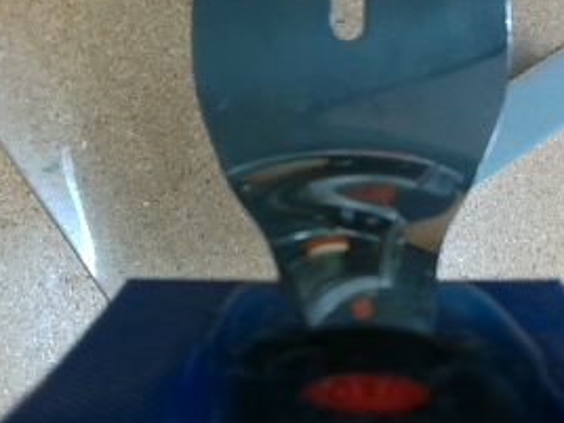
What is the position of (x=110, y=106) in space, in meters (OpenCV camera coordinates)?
(-0.070, -0.043, 0.265)

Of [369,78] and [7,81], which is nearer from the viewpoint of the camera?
[369,78]

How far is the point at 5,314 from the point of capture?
10.32 inches

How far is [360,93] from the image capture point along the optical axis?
0.308 ft

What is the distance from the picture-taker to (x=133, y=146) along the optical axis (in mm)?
266

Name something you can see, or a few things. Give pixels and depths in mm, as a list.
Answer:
- shiny metal spatula (352, 99): 94 mm

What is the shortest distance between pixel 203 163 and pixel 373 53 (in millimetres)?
180

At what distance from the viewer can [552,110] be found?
0.766ft

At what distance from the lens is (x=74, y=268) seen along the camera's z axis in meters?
0.264

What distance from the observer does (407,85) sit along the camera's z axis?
0.094 m

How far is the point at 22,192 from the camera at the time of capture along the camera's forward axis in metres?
0.263

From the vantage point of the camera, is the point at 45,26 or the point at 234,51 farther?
the point at 45,26

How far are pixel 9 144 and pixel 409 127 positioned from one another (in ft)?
0.695

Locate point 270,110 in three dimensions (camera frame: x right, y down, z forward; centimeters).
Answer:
(-0.2, -1.5, 9.5)

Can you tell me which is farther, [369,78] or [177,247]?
[177,247]

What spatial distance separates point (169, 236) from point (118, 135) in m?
0.046

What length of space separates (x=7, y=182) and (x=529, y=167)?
0.717 feet

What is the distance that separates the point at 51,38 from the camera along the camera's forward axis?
0.864 ft
